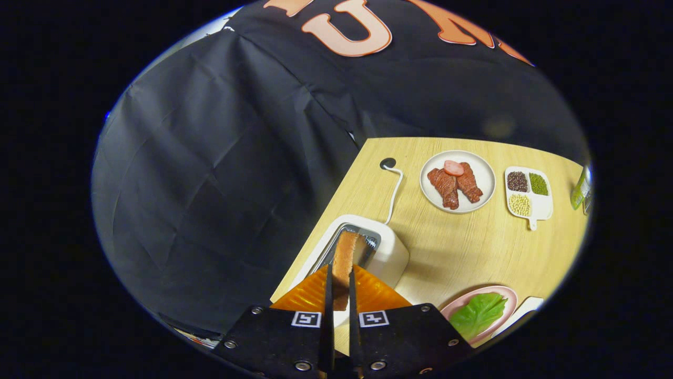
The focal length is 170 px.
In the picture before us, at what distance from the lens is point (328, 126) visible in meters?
0.846

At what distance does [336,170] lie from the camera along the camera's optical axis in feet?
3.305

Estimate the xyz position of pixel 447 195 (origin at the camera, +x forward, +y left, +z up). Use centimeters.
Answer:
(36.1, -25.5, 0.2)

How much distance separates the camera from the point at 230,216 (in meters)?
0.641

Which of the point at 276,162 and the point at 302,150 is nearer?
the point at 276,162

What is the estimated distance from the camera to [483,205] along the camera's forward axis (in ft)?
1.018

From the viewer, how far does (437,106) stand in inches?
19.16

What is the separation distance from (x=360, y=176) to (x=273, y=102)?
581 mm

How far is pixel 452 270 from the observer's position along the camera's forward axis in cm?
27.6

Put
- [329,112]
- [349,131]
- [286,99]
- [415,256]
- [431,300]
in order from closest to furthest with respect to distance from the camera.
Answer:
[431,300] → [415,256] → [286,99] → [329,112] → [349,131]

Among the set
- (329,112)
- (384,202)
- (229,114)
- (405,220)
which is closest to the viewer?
(405,220)

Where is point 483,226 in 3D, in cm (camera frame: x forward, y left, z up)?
(28.7, -32.3, -7.7)

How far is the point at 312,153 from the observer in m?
0.875

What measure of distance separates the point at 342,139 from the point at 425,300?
0.917 meters

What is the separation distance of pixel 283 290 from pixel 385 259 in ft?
1.386

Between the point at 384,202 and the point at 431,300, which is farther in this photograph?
the point at 384,202

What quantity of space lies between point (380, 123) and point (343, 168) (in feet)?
1.215

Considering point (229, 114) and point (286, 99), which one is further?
point (286, 99)

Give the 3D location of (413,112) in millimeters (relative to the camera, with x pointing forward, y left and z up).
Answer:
(603, -303, 403)

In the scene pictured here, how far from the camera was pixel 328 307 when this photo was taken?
0.078 meters

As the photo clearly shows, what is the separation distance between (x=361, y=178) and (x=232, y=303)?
1007 millimetres

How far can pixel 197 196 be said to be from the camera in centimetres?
52.6

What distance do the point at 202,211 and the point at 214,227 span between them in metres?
0.095
